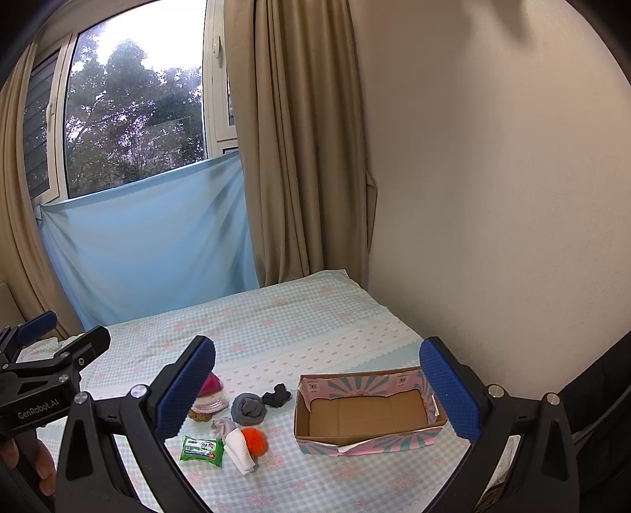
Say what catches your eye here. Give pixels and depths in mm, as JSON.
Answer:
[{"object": "wall", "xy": [493, 197], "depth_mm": 571}, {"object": "green wipes pack", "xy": [202, 450], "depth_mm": 405}, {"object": "orange pom-pom", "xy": [251, 443], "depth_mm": 416}, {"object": "pink-topped plush toy", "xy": [209, 397], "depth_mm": 566}, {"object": "open pink cardboard box", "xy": [367, 414], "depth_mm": 498}, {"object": "black sock", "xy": [277, 395], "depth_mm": 560}]

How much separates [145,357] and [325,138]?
1.23 meters

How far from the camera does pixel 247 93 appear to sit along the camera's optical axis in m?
0.80

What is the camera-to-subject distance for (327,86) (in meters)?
0.95

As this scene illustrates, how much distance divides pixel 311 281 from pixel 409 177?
0.62 metres

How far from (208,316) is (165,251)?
46.1cm

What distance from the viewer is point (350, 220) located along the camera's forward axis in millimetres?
1243

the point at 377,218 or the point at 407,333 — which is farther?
the point at 377,218

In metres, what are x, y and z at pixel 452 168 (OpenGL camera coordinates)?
(0.478, 0.347, -0.689)

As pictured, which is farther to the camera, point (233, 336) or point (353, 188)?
point (353, 188)

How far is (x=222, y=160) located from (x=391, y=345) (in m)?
1.07

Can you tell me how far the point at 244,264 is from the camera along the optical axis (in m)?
1.27

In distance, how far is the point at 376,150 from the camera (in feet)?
3.44

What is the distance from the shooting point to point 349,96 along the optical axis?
1.01m

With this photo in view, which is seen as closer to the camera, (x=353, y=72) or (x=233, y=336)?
(x=233, y=336)

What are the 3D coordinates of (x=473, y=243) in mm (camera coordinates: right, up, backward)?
(529, 85, -683)

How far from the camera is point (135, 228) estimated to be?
3.065 feet

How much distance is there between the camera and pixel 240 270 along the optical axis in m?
1.27
